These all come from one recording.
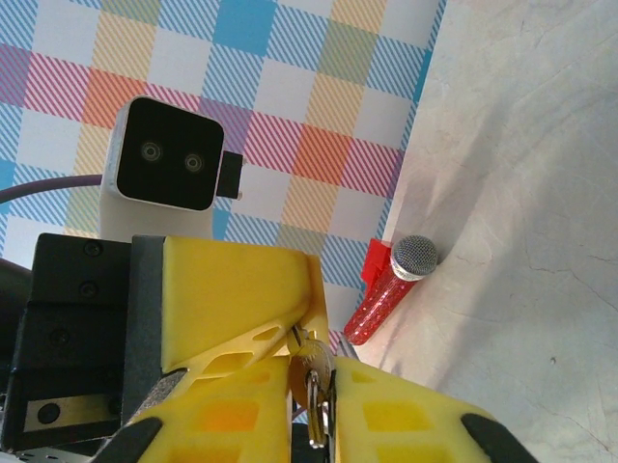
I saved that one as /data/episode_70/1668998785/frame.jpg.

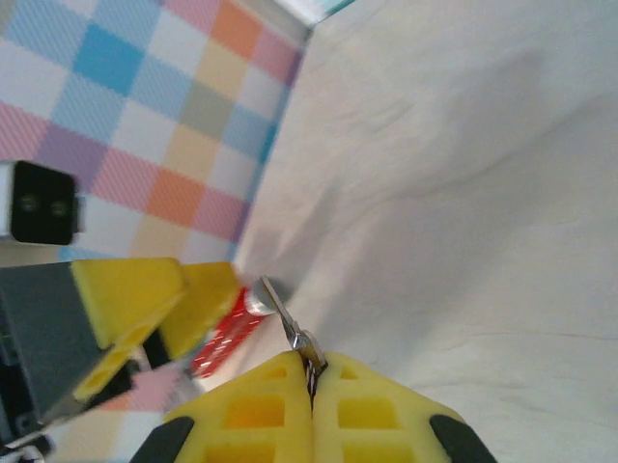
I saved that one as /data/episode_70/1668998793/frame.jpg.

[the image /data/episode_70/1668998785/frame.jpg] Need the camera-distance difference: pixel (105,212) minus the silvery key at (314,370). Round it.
7 cm
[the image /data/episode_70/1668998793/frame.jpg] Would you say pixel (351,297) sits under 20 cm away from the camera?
nope
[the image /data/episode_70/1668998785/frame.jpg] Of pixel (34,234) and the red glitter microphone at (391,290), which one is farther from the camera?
pixel (34,234)
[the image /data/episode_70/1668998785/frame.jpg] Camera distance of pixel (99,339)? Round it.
13 cm
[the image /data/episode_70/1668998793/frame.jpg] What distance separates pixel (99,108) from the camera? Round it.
61 cm
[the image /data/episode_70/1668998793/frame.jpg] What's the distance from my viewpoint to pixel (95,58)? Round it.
60 cm
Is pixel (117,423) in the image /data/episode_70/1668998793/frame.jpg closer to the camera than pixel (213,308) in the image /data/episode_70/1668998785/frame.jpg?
nope
